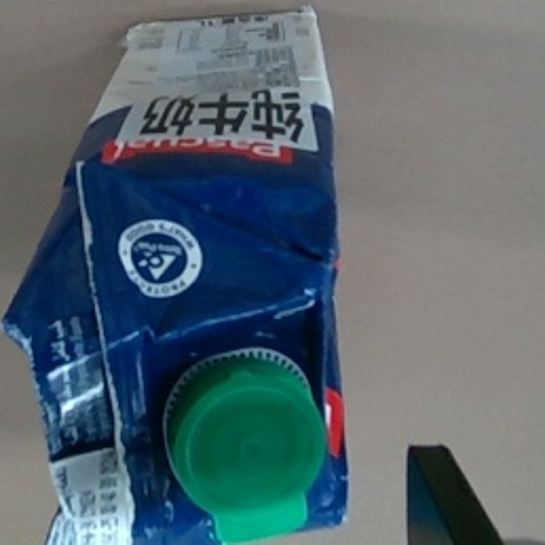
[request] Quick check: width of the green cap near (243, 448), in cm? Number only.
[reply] 3.1
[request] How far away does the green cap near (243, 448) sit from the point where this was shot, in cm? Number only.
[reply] 15.8
